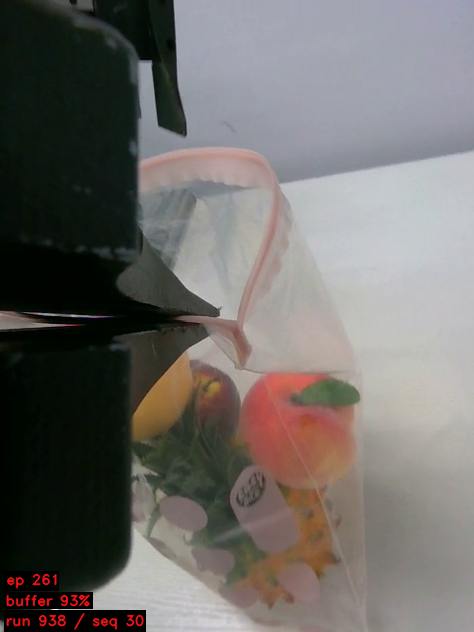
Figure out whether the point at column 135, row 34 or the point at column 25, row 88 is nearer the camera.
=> The point at column 25, row 88
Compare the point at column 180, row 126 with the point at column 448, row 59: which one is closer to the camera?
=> The point at column 180, row 126
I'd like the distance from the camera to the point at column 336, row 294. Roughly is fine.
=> 56 cm
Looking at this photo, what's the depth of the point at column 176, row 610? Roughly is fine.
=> 32 cm
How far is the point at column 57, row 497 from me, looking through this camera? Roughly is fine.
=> 4 cm
